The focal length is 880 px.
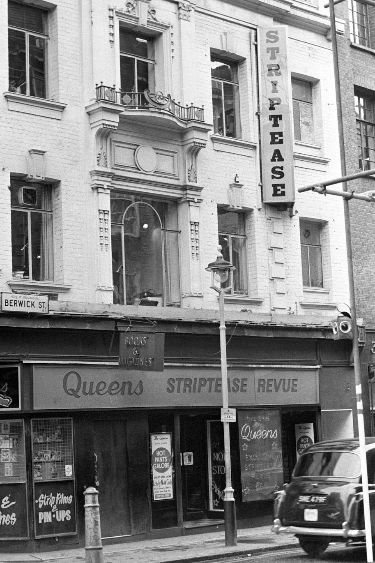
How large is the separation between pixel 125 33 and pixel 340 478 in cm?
1090

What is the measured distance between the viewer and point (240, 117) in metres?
21.9

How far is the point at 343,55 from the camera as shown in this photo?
24.8m

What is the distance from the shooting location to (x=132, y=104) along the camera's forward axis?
19164 millimetres

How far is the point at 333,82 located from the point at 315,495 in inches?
527

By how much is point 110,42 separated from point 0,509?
9.82 metres

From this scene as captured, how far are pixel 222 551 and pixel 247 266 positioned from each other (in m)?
7.64

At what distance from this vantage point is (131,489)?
59.1ft

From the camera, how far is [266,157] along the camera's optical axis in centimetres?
2171

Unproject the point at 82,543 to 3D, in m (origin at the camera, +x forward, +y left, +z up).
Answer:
(17.08, 2.04, -5.07)

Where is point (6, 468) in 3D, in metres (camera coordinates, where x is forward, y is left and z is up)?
(16.74, 3.43, -3.56)

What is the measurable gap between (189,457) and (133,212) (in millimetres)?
5638

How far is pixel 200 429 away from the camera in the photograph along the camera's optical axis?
2040cm

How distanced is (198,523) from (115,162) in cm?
807

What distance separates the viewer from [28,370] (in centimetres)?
1666

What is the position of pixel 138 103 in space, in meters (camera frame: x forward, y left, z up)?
(19.21, 1.07, 3.85)

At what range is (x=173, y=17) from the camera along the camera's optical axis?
66.6ft

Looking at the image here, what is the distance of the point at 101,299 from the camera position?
17.9 meters

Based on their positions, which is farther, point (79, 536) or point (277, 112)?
point (277, 112)

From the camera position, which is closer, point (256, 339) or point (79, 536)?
point (79, 536)

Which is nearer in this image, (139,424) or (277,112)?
(139,424)
